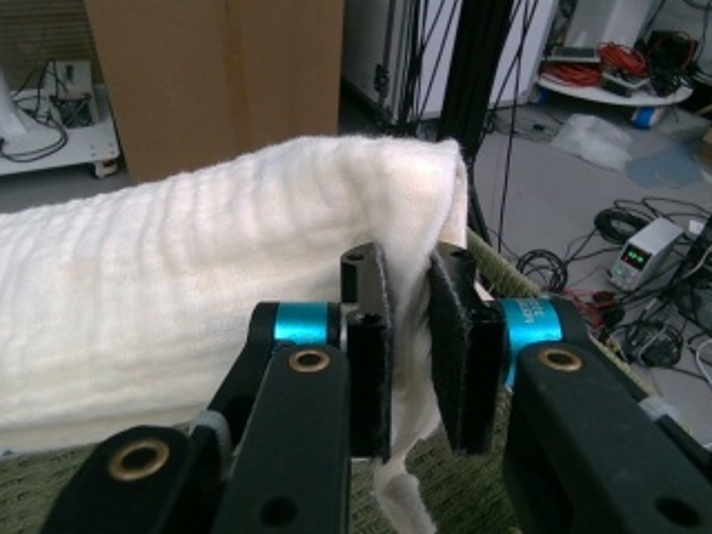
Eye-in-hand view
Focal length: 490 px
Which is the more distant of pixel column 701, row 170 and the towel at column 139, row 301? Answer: pixel column 701, row 170
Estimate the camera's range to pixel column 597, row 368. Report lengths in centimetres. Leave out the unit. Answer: 6.6
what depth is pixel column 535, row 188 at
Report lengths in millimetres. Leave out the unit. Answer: 1887
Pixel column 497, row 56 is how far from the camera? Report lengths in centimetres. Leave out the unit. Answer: 106.7
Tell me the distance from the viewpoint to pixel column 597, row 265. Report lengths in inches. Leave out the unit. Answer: 60.5
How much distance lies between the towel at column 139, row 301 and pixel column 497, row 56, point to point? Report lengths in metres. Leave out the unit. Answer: 1.108
